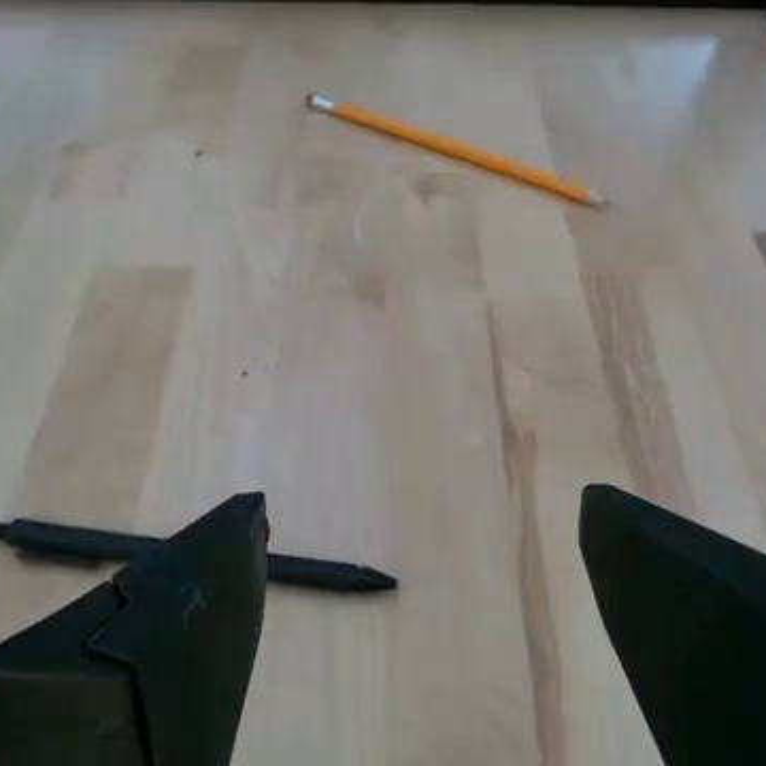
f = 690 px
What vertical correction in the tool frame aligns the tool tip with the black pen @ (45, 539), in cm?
down by 7.7
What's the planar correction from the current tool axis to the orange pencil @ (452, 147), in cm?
right by 4.2 and up by 5.1
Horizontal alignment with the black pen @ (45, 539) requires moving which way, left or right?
left
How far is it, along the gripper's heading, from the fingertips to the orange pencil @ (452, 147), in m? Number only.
0.315
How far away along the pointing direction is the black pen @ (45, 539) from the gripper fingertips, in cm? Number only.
11.3
